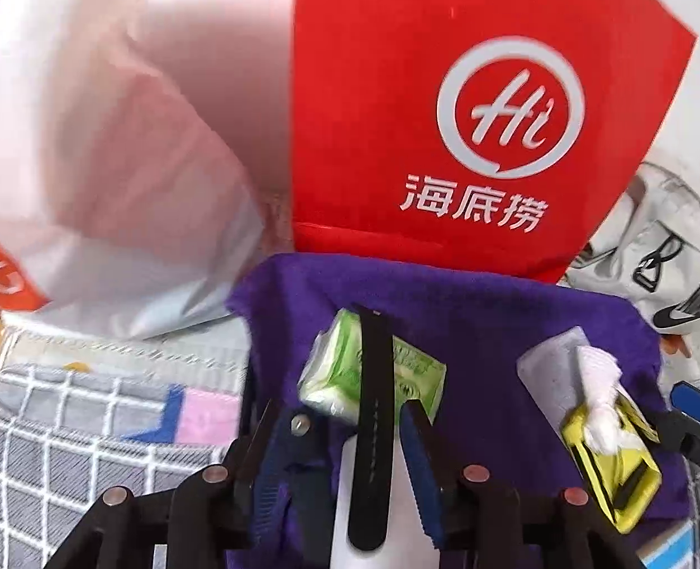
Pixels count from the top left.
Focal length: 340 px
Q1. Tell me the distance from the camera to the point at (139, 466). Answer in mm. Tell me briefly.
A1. Close to 156 millimetres.

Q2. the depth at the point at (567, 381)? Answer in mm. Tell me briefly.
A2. Approximately 222 millimetres.

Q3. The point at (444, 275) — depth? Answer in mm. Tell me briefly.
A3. It's 233 millimetres away.

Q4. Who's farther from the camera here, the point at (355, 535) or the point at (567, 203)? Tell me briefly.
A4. It's the point at (567, 203).

